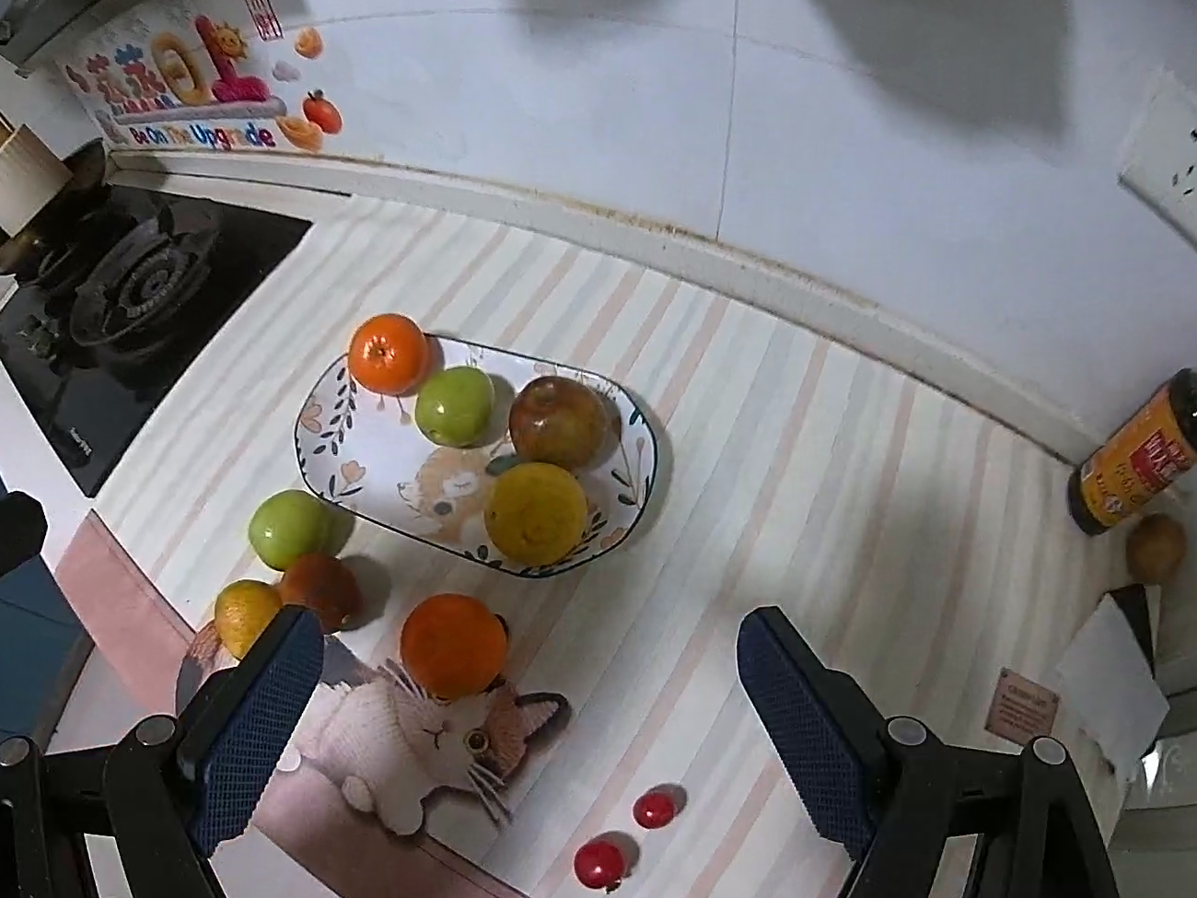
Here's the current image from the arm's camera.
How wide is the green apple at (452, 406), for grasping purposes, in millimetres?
Somewhere near 52 mm.

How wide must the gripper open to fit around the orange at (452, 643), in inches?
Somewhere near 2.5 in.

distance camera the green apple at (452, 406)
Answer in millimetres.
The depth is 382 mm.

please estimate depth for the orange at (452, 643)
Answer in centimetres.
It's about 31.2 cm away.

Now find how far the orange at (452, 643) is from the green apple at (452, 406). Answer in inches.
Around 6.2 in, point to point.

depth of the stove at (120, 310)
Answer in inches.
Close to 22.2 in.

